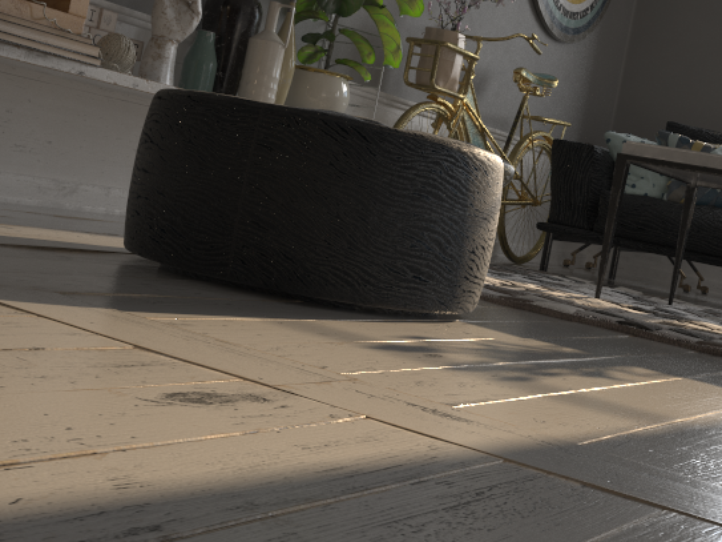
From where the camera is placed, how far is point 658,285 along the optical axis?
6.09 meters

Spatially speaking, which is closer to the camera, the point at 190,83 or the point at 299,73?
the point at 190,83

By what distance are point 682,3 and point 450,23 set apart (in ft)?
6.83

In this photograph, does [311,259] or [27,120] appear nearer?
[311,259]

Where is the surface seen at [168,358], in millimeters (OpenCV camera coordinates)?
(-208, 94, 1327)

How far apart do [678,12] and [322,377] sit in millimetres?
5579

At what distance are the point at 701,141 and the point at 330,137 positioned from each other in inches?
139

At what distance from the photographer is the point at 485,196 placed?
7.33 feet

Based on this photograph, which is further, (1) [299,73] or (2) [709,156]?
(1) [299,73]

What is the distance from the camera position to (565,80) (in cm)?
599

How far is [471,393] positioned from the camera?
4.78ft

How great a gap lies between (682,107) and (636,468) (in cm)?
552

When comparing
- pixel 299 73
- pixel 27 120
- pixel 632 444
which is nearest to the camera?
pixel 632 444

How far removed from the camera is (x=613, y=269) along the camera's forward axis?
5680 millimetres

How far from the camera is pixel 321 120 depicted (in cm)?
205

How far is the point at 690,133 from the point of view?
5.24m

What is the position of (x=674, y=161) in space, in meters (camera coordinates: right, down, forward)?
(0.92, -0.32, 3.36)

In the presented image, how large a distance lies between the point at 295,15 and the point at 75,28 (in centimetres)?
111

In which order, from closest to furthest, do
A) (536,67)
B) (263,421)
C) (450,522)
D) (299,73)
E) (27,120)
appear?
(450,522) → (263,421) → (27,120) → (299,73) → (536,67)

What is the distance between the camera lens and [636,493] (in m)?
1.05

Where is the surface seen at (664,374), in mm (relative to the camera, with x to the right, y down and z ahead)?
(533, 184, 2051)

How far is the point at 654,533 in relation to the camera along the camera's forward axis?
928 mm

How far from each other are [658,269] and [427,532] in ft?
19.0
